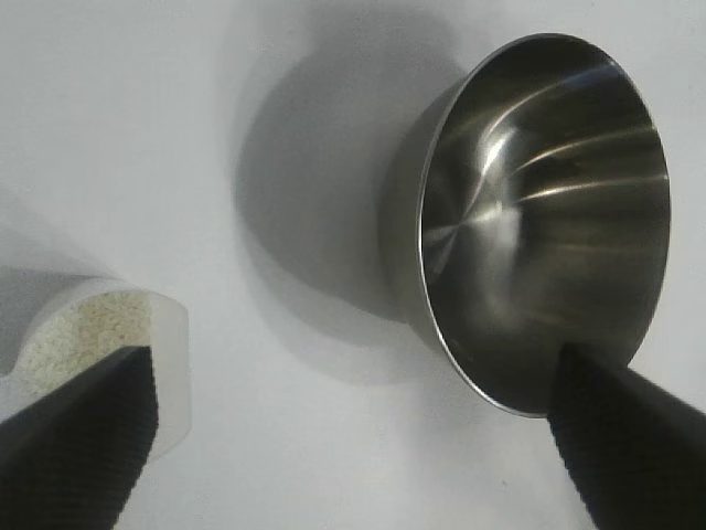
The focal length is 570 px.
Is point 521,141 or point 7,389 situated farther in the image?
point 521,141

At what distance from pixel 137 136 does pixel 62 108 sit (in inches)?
1.38

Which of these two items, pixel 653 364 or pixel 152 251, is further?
pixel 653 364

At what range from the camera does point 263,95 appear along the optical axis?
328 mm

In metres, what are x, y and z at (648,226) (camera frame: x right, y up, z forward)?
(0.178, 0.014, 0.355)

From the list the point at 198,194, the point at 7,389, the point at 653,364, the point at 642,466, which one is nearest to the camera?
the point at 642,466

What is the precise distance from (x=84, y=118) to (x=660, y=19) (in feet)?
1.576

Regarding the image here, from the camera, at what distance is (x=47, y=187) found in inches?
10.72

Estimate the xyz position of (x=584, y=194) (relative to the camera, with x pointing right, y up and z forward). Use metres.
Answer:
(0.146, 0.036, 0.372)

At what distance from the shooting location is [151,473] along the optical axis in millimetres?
306

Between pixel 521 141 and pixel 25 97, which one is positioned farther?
pixel 521 141

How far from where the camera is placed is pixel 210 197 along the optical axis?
31.4 centimetres

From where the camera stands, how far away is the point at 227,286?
1.055ft

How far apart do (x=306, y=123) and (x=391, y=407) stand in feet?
0.639

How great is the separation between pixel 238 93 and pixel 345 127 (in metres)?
0.070

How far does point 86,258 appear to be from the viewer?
0.283 metres

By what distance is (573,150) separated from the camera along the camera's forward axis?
1.202 feet

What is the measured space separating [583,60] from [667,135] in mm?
253

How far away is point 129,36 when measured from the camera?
0.949 feet

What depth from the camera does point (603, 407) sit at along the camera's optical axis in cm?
10.2

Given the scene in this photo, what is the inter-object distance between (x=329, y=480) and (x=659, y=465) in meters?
0.307

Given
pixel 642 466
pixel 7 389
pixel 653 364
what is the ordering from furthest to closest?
pixel 653 364 → pixel 7 389 → pixel 642 466

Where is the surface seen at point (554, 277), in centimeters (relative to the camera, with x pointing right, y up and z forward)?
(12.8, -1.8, 37.8)
